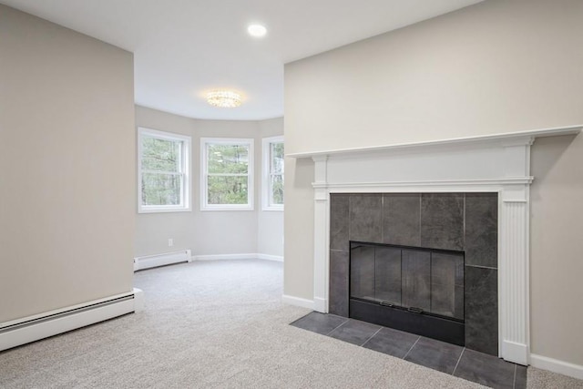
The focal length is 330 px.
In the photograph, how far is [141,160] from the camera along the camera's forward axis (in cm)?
537

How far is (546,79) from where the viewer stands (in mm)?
2240

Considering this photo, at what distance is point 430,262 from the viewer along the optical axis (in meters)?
2.79

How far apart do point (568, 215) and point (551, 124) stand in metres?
0.62

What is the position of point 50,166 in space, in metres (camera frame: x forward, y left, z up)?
(2.79, 2.04, 0.24)

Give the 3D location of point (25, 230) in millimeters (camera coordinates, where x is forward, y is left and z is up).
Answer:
(2650, 2136, -293)

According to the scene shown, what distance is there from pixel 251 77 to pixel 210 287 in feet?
8.85

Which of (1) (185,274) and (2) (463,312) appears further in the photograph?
(1) (185,274)

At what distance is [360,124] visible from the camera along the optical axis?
3.12 m

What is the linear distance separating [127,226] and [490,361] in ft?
11.0

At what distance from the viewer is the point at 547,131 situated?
211 cm

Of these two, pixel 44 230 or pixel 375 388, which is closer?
pixel 375 388

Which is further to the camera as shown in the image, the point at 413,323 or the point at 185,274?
the point at 185,274

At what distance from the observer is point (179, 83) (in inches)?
166

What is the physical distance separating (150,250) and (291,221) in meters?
3.06

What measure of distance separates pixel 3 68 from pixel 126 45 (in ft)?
3.36

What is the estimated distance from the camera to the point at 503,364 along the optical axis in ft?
7.57

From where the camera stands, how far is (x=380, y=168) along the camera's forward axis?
298 centimetres

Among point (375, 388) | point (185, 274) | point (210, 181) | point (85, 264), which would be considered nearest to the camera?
point (375, 388)

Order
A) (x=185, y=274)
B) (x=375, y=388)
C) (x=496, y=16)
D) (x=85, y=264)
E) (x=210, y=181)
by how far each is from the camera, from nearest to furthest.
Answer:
(x=375, y=388) < (x=496, y=16) < (x=85, y=264) < (x=185, y=274) < (x=210, y=181)

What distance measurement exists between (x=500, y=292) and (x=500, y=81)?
5.06 feet

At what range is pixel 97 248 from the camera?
10.1ft

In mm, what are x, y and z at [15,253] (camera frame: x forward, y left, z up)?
(2590, 2173, -465)
